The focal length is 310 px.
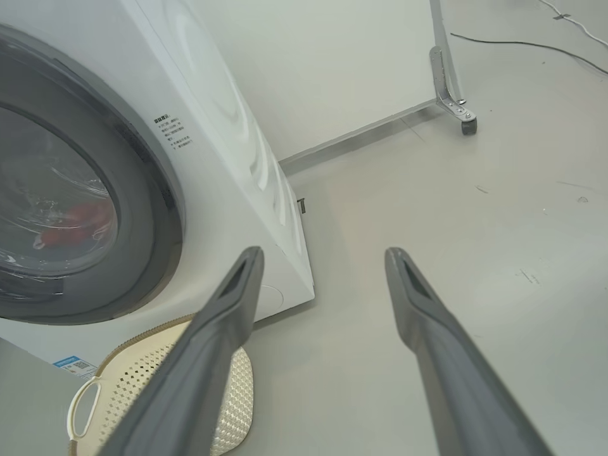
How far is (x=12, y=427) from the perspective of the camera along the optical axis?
0.747 meters

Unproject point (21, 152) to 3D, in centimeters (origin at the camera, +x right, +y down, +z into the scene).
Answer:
(-40.3, -10.8, 44.8)

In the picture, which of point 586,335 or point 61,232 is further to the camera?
point 61,232

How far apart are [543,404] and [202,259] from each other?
560 millimetres

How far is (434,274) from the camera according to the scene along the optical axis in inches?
24.71

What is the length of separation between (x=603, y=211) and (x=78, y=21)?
874 millimetres

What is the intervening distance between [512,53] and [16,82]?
1.511 m

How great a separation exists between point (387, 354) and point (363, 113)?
765 mm

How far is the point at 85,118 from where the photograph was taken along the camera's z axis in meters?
0.362

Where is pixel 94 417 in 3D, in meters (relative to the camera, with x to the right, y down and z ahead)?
(-0.368, 0.331, 0.520)

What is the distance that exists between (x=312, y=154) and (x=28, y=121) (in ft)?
2.853

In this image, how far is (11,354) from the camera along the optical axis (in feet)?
3.258

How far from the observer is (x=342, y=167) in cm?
108.0

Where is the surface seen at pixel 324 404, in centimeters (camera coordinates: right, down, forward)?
(3.4, 29.8, 51.1)

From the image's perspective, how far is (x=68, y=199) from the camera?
0.517 meters

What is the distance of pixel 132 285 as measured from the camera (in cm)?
50.5

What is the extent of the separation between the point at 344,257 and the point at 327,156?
0.533m

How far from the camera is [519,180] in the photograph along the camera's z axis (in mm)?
728

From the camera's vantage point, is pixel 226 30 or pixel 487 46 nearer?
pixel 226 30

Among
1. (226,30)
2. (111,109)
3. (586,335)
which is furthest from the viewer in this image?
(226,30)

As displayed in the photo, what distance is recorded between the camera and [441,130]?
39.94 inches

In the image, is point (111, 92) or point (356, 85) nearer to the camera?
point (111, 92)

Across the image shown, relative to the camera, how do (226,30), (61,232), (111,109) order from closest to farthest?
1. (111,109)
2. (61,232)
3. (226,30)
